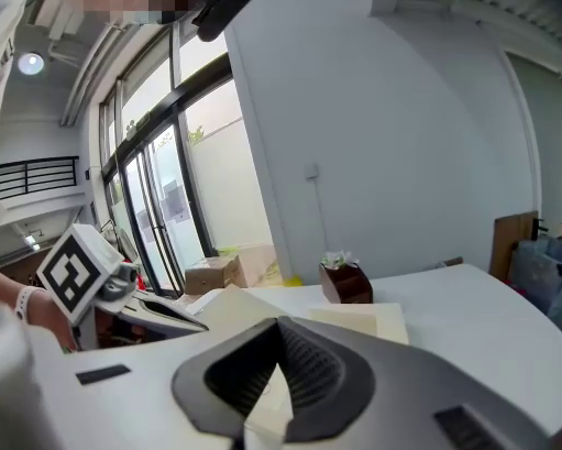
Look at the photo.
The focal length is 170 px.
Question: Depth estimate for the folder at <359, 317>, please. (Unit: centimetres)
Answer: About 33.1 cm

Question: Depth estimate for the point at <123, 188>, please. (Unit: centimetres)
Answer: About 197.2 cm

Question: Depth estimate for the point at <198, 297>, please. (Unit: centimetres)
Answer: About 117.1 cm

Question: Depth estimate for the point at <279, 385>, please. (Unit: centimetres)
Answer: About 23.0 cm

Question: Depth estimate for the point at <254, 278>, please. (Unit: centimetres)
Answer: About 157.5 cm

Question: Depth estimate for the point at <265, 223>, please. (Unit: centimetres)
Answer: About 143.5 cm

